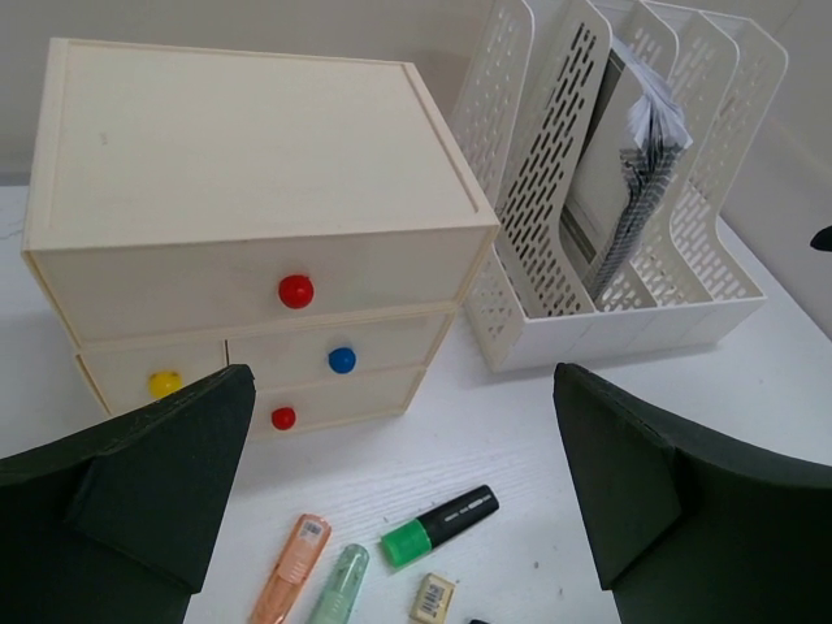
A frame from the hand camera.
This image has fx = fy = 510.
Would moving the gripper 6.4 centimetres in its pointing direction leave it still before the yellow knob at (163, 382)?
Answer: Yes.
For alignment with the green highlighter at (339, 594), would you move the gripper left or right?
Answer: Left.
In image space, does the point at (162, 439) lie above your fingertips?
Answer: No.
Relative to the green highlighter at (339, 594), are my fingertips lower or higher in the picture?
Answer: Higher.
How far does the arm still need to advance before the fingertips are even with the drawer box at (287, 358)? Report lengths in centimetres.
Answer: 11.1 centimetres.
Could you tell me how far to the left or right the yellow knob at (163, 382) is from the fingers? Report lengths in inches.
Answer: Left 5.9 inches.
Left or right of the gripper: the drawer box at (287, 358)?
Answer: Left.
